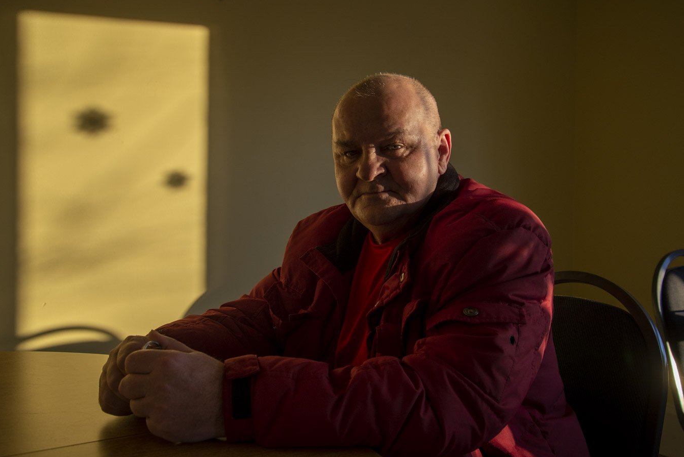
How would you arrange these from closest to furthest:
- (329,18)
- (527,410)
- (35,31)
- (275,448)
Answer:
(275,448) < (527,410) < (35,31) < (329,18)

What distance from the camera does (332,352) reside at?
1314 millimetres

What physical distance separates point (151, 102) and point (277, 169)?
65cm

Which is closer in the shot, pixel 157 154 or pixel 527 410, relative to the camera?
pixel 527 410

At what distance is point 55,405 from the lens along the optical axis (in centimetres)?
97

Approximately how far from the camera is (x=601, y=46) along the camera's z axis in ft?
11.4

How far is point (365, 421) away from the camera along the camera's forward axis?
0.80 meters

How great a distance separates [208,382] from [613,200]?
3.15 metres

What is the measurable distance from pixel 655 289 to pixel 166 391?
1.82 metres

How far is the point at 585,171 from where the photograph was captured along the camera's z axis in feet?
11.8

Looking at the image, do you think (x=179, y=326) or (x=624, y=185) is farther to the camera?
(x=624, y=185)

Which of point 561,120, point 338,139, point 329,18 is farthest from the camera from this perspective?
point 561,120

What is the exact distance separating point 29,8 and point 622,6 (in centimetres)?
300

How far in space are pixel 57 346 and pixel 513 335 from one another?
2.12m

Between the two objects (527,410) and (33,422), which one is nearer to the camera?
(33,422)

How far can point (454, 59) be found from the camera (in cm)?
333

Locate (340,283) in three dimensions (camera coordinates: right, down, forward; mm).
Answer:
(-2, 125, 1356)

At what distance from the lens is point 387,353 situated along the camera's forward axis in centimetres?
110

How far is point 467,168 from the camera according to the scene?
11.1ft

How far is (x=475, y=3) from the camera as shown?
3.39 metres

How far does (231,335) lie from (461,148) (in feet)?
7.70

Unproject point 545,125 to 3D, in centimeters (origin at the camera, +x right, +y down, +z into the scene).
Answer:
(123, -62, 360)

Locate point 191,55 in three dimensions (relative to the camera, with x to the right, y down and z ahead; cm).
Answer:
(-68, -78, 267)
